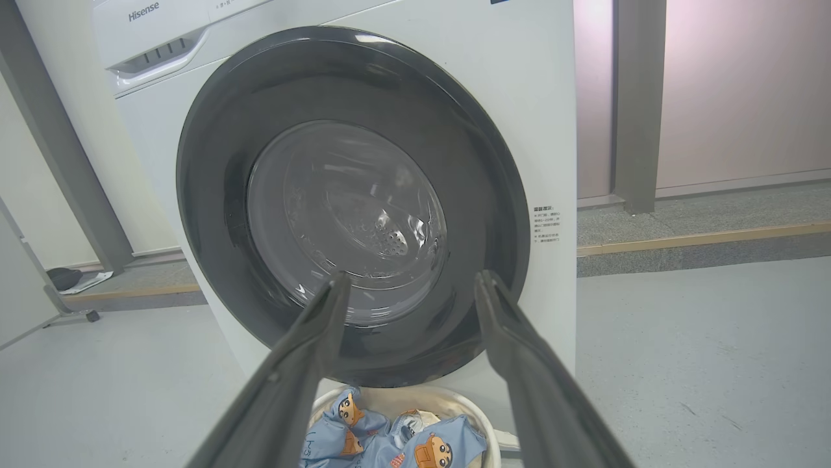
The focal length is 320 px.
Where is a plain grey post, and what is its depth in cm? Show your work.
Location: (630, 179)
Edge pixels: (615, 106), (661, 107)
Size in pixels = √((661 - 615)² + (107 - 106)²) = 46 px
Actual size ≈ 15.6 cm
Depth = focal length · actual size / size in pixels = 320 · 15.6 / 46 = 108.5 cm
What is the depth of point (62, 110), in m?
1.49
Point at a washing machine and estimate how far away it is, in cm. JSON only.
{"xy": [350, 125], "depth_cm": 39.2}
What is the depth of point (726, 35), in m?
1.03
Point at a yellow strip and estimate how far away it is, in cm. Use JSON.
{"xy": [763, 233], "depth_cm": 92.5}
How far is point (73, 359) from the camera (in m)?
1.17
